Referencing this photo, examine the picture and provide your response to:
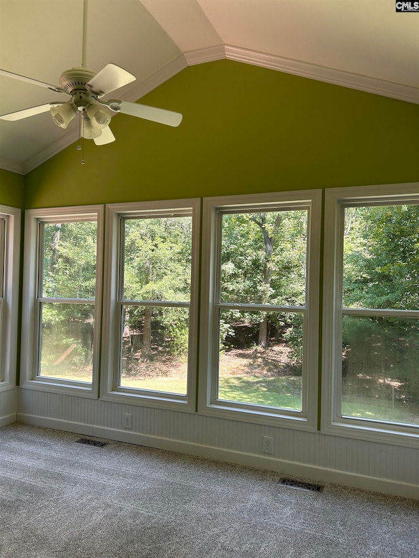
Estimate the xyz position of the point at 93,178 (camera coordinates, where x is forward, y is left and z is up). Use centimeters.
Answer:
(398, 113, 98)

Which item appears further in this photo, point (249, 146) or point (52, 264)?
point (52, 264)

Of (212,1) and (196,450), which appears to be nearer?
(212,1)

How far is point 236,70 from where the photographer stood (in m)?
3.43

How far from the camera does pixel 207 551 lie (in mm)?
2234

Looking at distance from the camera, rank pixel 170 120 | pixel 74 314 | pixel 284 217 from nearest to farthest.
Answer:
1. pixel 170 120
2. pixel 284 217
3. pixel 74 314

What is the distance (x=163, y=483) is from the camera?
9.77 feet

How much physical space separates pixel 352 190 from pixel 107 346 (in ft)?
8.41

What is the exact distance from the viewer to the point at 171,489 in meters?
2.89

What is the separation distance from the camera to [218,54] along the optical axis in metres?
3.46

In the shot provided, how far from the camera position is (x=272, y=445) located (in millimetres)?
3258

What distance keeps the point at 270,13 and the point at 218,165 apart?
117 centimetres

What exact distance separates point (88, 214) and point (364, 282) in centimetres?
266

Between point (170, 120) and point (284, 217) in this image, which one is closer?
point (170, 120)

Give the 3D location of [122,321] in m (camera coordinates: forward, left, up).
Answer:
(3.96, 0.85, -0.41)

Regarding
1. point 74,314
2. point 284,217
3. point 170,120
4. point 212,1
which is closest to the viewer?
point 170,120

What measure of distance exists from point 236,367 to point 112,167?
2.20 m

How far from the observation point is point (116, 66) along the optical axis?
1.71m

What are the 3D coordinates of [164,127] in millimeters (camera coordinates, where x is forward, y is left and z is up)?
(3682, 405, 1372)

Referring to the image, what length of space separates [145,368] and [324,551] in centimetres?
212

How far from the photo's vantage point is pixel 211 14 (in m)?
2.94

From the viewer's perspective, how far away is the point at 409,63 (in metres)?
2.55

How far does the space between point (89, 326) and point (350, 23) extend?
3308 millimetres
